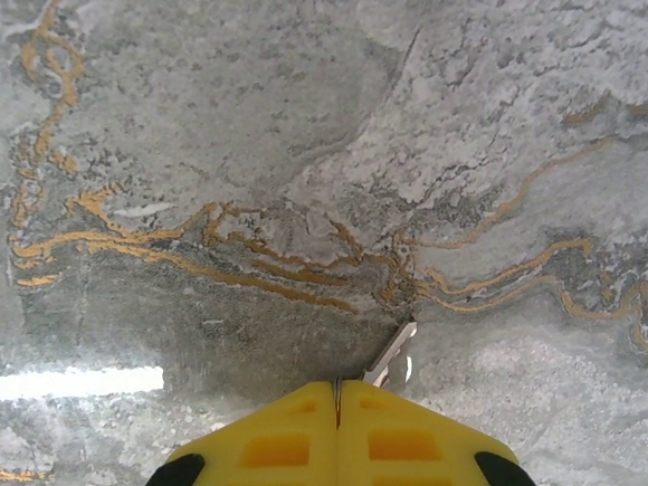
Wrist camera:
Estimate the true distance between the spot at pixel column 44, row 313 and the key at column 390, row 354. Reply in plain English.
The distance is about 0.071 metres.

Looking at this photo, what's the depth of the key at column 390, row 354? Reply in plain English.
I'd say 0.097 metres.

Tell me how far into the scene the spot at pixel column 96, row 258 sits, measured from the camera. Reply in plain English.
Estimated at 0.084 metres.

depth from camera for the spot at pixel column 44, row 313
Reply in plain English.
Depth: 0.086 metres.

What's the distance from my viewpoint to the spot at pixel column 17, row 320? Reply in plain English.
It's about 0.086 metres away.

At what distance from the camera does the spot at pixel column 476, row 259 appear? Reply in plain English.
Roughly 0.092 metres from the viewpoint.

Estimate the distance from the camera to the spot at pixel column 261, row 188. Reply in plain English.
Somewhere near 0.084 metres.

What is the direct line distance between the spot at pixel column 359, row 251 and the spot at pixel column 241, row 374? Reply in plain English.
~0.037 metres

